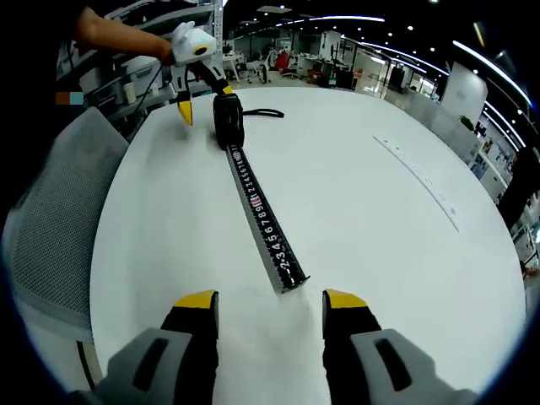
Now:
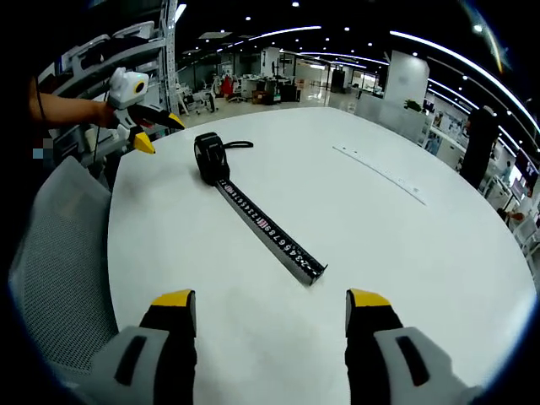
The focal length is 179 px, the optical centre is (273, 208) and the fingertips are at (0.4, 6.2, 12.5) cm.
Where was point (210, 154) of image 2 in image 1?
[225, 116]
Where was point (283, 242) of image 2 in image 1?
[270, 230]
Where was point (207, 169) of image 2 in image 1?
[221, 130]
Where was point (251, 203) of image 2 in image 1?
[253, 176]
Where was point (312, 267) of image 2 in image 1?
[292, 271]
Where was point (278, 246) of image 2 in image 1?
[262, 234]
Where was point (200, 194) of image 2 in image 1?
[208, 157]
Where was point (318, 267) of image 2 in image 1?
[299, 274]
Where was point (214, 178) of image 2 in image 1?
[227, 142]
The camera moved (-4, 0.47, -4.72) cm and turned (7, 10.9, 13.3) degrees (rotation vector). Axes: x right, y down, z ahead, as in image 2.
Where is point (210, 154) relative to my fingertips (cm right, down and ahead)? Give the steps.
In image 1: (225, 116)
Lens distortion: too large to triangulate
Estimated depth ≈ 28.3 cm
Right of the camera ≈ -10.7 cm
Down from the camera ≈ -9.2 cm
From the fingertips = (right, down, depth) - fingertips = (-10.7, -9.2, 28.3) - (0.4, 6.2, 12.5) = (-11.1, -15.4, 15.8) cm
If I closed now, would that point be between the fingertips? no
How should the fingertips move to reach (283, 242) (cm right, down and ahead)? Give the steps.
In image 1: (270, 230)
Lens distortion: small
Without the rotation = (270, 230) rotated by (-7, -10.9, -13.3) degrees = (243, 257)
Parallax in x = 243 - 283 = -40 px
Pixels from centre = 243 - 273 = -30 px
Depth = (focal length · move right - pixels from centre · move ahead) / parallax = (179 · (-4) - (-30) · (-4.72)) / (-40) = (-716 - 141.6) / (-40) = -857.6 / (-40) = 21.4 cm
Right of the camera = (x - centre x) · depth / focal length = (283 - 273) · 21.4 / 179 = 1.2 cm
Down from the camera = (y - centre y) · depth / focal length = (242 - 208) · 21.4 / 179 = 4.1 cm
From the fingertips = (right, down, depth) - fingertips = (1.2, 4.1, 21.4) - (0.4, 6.2, 12.5) = (0.8, -2.1, 8.9) cm
If I closed now, would that point be between the fingertips? no
